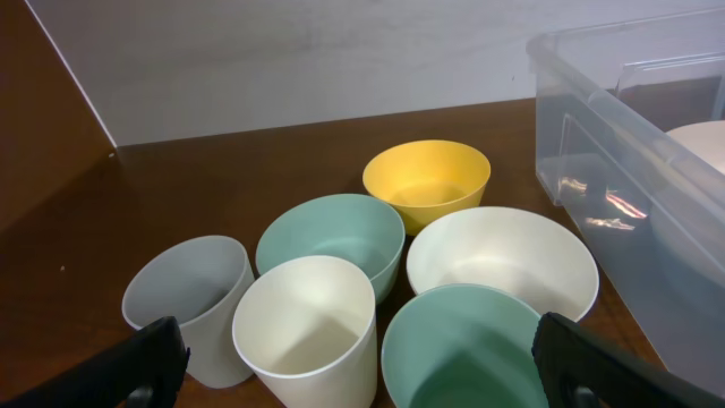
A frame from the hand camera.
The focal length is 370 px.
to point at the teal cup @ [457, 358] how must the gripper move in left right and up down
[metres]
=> 0.055 metres right / 0.101 metres down
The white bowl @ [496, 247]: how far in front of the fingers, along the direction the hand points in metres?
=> ~0.179 metres
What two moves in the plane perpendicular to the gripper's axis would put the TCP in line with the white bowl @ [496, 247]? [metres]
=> 0.107 metres right / 0.088 metres down
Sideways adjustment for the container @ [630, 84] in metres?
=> 0.260 metres right
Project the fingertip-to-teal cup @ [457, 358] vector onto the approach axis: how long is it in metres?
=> ~0.081 metres
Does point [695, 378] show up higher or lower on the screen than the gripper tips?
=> lower
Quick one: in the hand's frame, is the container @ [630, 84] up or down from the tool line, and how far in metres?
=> 0.022 metres up
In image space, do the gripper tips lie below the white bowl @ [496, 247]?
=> yes
